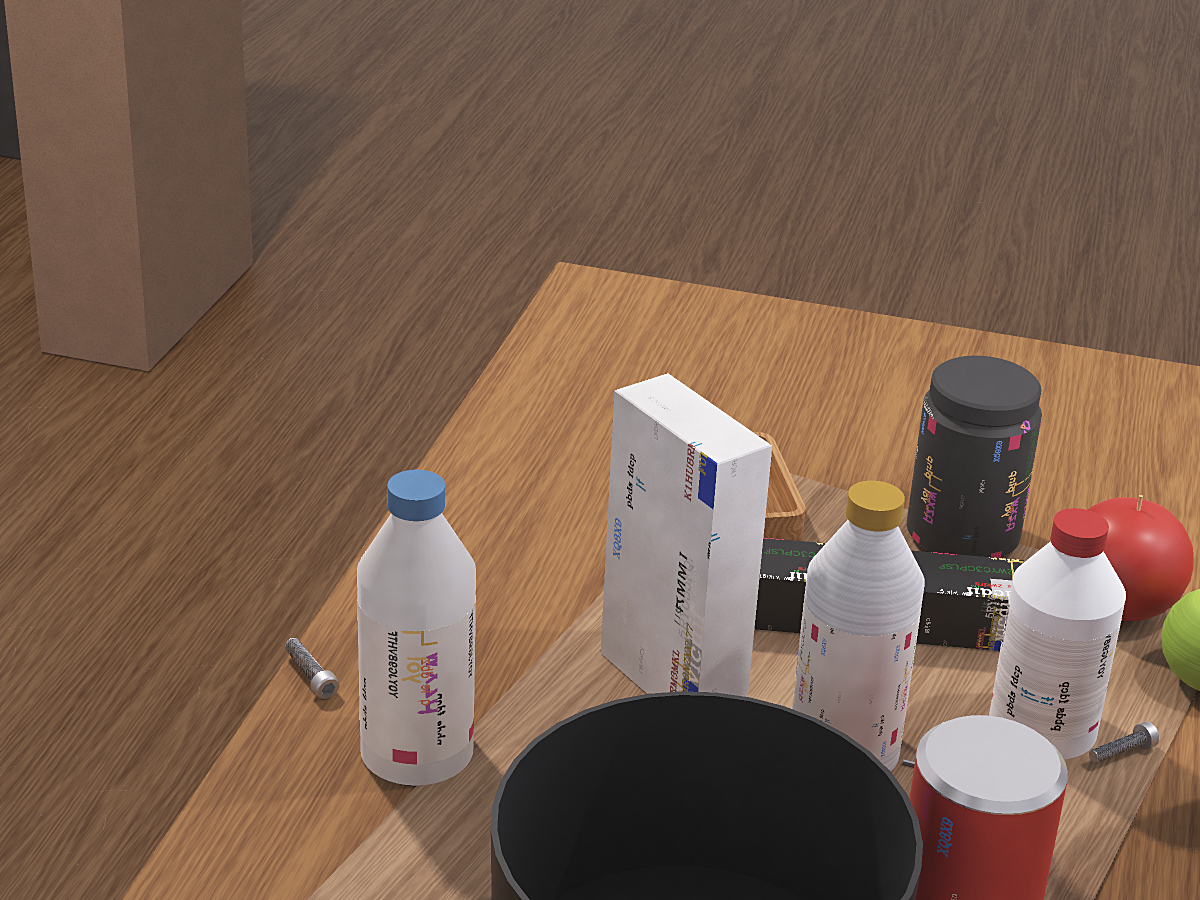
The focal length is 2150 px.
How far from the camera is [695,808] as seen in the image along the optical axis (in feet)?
3.654

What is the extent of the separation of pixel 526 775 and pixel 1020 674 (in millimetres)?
323

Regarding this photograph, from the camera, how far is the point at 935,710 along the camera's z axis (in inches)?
49.71

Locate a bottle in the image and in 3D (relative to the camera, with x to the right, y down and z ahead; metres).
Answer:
(416, 639), at (-0.097, 0.100, 1.134)

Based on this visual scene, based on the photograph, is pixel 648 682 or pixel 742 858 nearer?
pixel 742 858

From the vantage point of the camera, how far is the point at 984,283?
3512mm

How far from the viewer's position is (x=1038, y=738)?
1068 millimetres

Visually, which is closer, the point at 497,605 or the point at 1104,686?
the point at 1104,686

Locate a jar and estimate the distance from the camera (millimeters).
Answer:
(974,457), 1349 millimeters

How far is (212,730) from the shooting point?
8.036 ft

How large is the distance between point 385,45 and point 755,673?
10.560ft

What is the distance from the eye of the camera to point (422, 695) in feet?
3.785

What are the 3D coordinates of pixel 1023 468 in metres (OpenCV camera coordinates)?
(0.269, 0.012, 1.364)

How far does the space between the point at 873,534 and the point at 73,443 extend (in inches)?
79.84

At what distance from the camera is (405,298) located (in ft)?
11.091

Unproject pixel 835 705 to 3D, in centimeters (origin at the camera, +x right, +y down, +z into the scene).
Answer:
(12.9, 14.0, 117.7)

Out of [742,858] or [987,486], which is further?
[987,486]

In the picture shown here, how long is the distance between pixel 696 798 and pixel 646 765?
35mm

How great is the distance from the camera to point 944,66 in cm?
434.9
